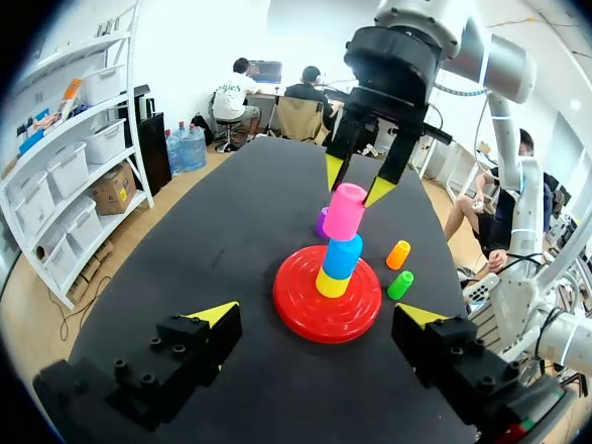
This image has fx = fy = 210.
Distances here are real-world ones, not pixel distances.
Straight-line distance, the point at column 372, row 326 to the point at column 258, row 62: 11.3 ft.
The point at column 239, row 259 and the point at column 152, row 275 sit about 0.5 ft from each other.
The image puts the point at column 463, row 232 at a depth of 6.1 ft.
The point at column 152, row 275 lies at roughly 1.0 ft from the camera.
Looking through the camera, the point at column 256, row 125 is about 8.7 ft away.
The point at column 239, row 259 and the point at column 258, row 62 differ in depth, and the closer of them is the point at column 239, row 259.
